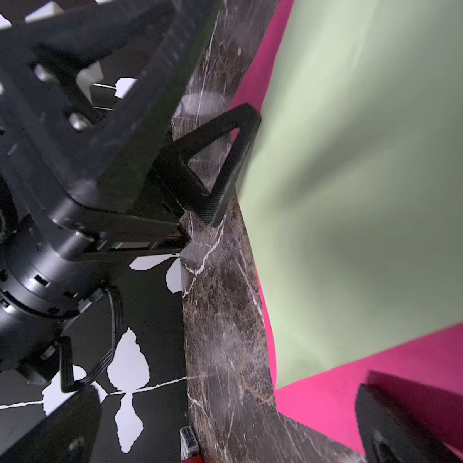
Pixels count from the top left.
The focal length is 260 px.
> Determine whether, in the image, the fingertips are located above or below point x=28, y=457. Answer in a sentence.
The fingertips appear above point x=28, y=457 in the image.
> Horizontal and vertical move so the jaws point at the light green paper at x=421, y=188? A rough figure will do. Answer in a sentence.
The alignment correction needed for the light green paper in the tool frame is 55 mm to the right and 66 mm up.
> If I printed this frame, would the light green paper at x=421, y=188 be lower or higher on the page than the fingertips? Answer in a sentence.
In the frame, the light green paper at x=421, y=188 appears higher than the fingertips.
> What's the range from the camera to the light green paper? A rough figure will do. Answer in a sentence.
The estimated depth of the light green paper from the camera is 76 mm.
